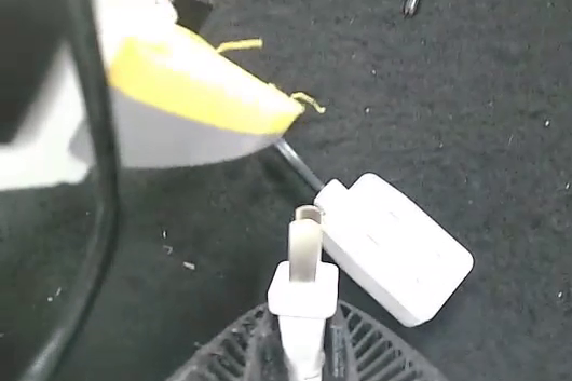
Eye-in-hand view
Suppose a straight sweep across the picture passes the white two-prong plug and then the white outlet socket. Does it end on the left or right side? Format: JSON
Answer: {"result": "right"}
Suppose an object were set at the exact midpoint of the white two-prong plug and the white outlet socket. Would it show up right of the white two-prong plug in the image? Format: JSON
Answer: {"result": "yes"}
